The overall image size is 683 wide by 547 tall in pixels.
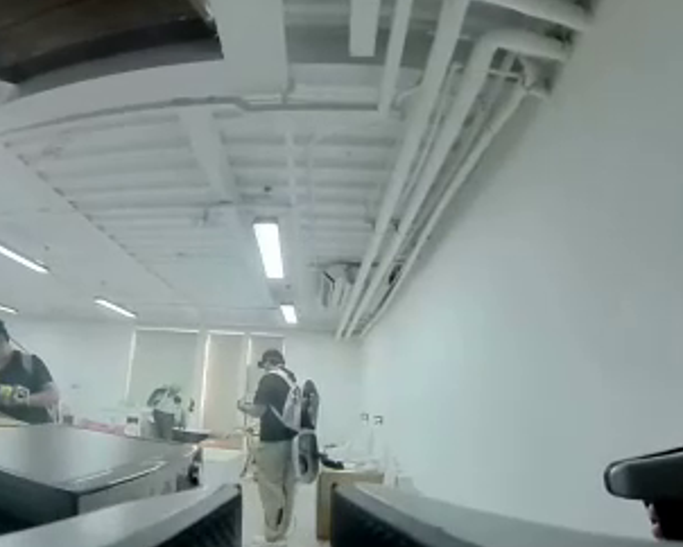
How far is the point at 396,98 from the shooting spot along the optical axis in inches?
71.97

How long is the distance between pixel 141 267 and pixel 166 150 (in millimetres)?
2352

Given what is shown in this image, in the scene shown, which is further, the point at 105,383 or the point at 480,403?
the point at 105,383

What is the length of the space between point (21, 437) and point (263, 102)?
1626mm

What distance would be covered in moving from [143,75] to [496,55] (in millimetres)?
1590

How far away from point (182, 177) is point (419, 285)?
220.6 cm

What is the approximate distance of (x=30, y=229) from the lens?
2898 mm

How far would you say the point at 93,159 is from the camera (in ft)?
7.07

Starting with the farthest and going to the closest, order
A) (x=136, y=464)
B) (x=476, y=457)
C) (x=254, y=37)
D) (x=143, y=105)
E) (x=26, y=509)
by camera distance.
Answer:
(x=476, y=457)
(x=143, y=105)
(x=254, y=37)
(x=136, y=464)
(x=26, y=509)

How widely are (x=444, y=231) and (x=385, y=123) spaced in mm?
955

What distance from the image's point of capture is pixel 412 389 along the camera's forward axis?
291.4cm

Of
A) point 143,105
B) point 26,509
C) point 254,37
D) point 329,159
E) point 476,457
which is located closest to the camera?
point 26,509

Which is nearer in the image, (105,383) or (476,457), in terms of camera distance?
(476,457)

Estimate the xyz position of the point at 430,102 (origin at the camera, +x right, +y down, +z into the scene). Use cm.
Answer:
(40.1, -75.6, 144.6)

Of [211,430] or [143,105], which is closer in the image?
[143,105]

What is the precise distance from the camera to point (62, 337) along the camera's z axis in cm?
407.4

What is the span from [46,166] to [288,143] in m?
2.03

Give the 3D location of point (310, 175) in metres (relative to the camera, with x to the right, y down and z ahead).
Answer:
(-0.220, -0.742, 2.525)

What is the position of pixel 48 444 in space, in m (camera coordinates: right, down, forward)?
(-0.665, 0.379, 0.546)

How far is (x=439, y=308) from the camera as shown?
255.5 cm

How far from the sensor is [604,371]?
39.00 inches

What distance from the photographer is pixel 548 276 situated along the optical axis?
4.491 ft

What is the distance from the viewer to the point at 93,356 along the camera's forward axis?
411.3 cm
